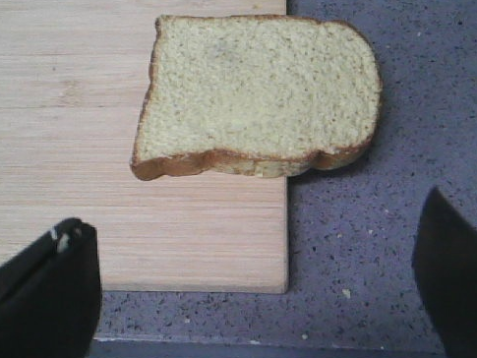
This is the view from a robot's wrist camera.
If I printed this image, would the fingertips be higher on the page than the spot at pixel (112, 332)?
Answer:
Yes.
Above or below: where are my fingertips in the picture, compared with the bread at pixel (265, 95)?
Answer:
Below.
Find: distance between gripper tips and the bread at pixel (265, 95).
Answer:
Approximately 6.9 inches.
